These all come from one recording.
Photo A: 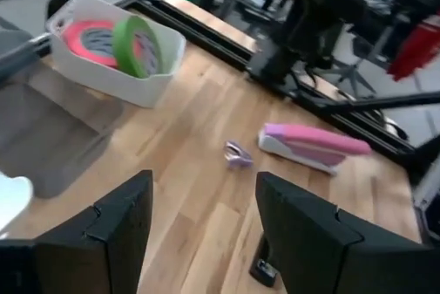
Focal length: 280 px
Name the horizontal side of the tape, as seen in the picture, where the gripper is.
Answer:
right
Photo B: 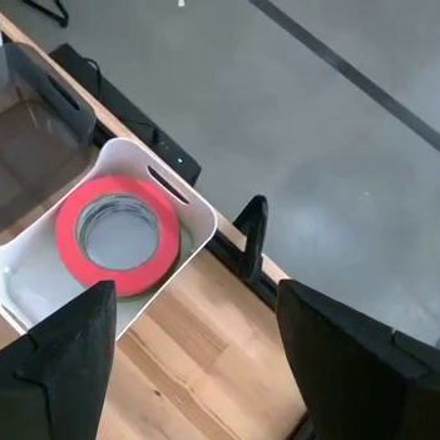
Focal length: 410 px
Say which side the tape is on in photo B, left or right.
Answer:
left
